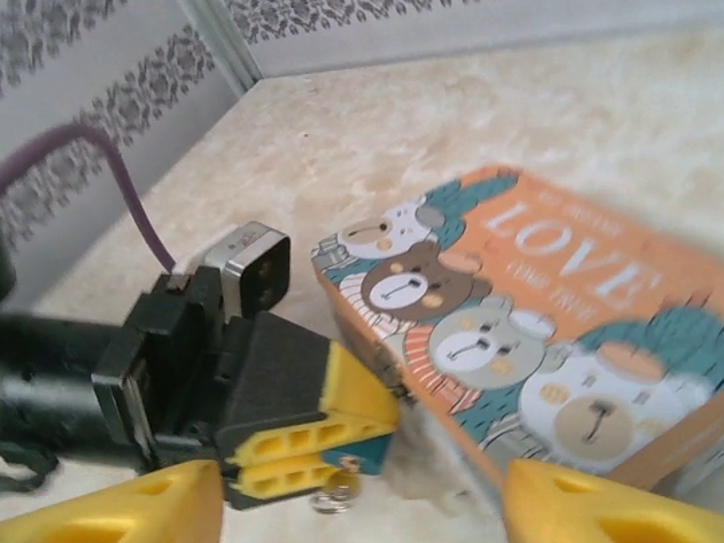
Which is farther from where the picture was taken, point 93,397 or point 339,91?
point 339,91

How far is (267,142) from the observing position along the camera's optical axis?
2.053 ft

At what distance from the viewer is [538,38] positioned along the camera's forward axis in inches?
21.77

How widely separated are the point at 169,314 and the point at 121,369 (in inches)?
1.07

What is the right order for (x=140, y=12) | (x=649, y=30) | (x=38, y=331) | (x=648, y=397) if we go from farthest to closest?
(x=140, y=12) → (x=649, y=30) → (x=38, y=331) → (x=648, y=397)

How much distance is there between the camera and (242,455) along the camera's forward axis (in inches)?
7.33

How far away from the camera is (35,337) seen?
19.7 centimetres

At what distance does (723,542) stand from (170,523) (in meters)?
0.070

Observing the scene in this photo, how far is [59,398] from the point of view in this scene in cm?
18.7

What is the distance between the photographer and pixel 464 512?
251mm

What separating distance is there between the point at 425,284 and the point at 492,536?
0.120m

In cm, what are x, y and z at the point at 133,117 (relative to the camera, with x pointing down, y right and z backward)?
(-21.0, -31.2, -72.0)

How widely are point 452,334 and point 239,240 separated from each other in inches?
4.57

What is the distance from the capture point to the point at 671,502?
7.2 centimetres

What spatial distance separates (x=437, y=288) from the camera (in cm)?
24.3

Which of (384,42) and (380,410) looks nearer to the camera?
(380,410)

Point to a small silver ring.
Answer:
[334,499]

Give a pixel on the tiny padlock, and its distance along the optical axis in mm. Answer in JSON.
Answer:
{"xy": [362, 453], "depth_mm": 203}

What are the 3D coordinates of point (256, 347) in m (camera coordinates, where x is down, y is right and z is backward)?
(0.030, -0.041, -0.203)
